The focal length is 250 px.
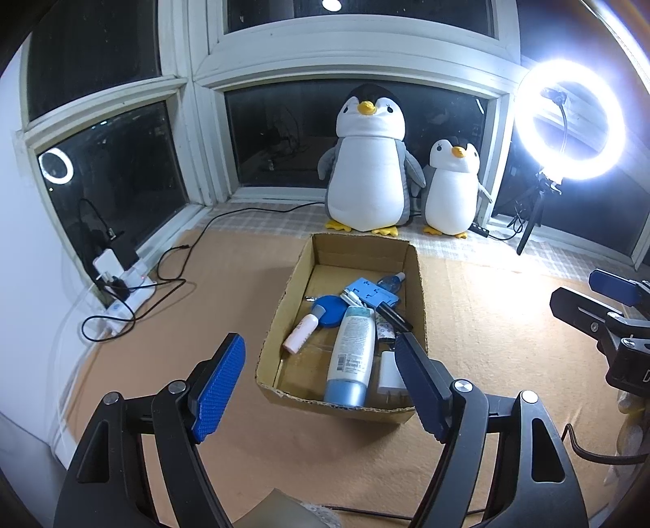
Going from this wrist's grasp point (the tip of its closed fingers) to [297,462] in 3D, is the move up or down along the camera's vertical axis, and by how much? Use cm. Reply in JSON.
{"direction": "down", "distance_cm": 16.8}

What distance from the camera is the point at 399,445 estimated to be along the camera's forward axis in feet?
0.71

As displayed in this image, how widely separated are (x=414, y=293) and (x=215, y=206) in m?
0.57

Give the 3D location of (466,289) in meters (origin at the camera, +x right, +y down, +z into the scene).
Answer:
(0.253, 0.032, 0.381)

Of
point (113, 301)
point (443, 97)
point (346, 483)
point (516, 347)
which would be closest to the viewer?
point (346, 483)

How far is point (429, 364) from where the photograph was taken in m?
0.08

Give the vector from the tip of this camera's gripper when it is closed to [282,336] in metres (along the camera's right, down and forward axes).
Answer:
(-0.048, 0.047, 0.174)

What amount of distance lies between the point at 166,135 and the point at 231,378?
0.65 meters

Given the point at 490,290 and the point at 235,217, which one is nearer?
the point at 490,290

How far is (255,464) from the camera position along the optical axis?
0.20 m

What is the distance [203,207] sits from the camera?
0.64 m

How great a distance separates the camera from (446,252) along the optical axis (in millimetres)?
460

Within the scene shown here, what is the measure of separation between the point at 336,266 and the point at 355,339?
0.558 ft

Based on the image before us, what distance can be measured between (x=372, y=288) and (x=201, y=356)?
0.879 feet

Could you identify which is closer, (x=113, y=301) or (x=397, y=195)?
(x=113, y=301)

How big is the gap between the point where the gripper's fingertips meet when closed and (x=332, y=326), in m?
0.21

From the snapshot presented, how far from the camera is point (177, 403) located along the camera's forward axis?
0.205 feet

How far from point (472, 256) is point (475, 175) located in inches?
6.69

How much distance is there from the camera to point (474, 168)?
1.317 feet

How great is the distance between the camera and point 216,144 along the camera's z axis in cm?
55.6

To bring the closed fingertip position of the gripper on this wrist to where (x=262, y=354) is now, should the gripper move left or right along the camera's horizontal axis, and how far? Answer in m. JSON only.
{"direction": "left", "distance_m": 0.060}

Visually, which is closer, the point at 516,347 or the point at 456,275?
the point at 516,347

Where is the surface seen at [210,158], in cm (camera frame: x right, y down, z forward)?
(-29.2, -29.8, 56.9)

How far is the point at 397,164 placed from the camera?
43.1 centimetres

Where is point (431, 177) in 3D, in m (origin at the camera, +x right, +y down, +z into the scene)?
(0.226, -0.190, 0.449)

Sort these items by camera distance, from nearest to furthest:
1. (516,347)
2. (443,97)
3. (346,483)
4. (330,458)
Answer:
1. (346,483)
2. (330,458)
3. (516,347)
4. (443,97)

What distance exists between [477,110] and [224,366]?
2.082 feet
